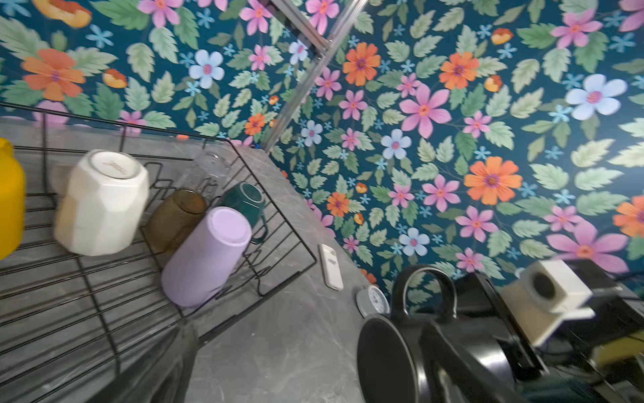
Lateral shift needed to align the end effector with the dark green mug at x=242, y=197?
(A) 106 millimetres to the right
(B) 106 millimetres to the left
B
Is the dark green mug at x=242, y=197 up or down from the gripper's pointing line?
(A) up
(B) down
B
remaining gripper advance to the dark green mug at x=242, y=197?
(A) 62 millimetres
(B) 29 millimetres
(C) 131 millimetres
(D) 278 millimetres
D
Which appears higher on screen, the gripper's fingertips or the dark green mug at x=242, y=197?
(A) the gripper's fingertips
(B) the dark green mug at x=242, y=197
B
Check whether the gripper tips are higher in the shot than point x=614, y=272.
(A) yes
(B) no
B
